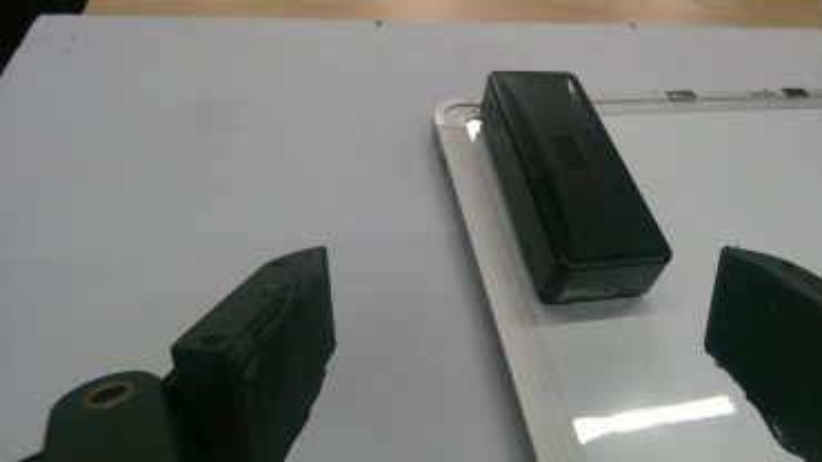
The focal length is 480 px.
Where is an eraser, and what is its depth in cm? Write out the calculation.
Location: (572, 183)
Opposite edges: (508, 203), (624, 164)
Size in the image = √((624 − 508)² + (203 − 164)²) = 122 px
Real size ≈ 5.4 cm
Distance = focal length × real size ÷ size in the image = 480 × 5.4 ÷ 122 = 21.2 cm
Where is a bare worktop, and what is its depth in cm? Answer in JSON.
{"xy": [223, 167], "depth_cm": 23.4}
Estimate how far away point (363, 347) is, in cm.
18.6
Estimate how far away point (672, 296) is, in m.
0.213
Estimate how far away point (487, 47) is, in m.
0.335
